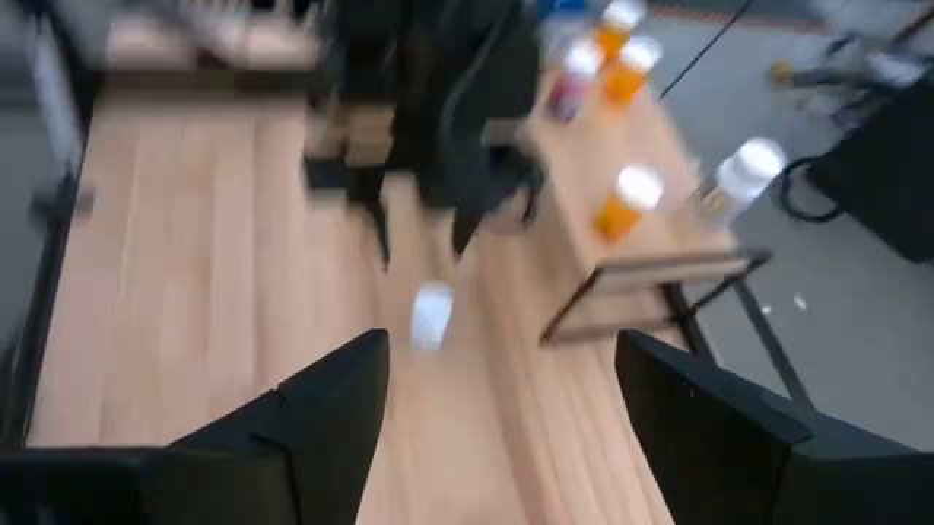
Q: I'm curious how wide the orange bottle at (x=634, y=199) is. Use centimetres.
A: The width of the orange bottle at (x=634, y=199) is 3.6 cm.
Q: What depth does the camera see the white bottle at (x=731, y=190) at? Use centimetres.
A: The depth of the white bottle at (x=731, y=190) is 47.4 cm.
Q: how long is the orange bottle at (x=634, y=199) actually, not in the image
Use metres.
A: Measured end to end, the orange bottle at (x=634, y=199) is approximately 0.078 m.
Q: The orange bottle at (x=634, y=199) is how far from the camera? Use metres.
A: The orange bottle at (x=634, y=199) has a depth from the camera of 0.435 m.
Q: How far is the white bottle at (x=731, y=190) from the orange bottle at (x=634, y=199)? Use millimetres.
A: From the white bottle at (x=731, y=190) to the orange bottle at (x=634, y=199) it is 121 mm.
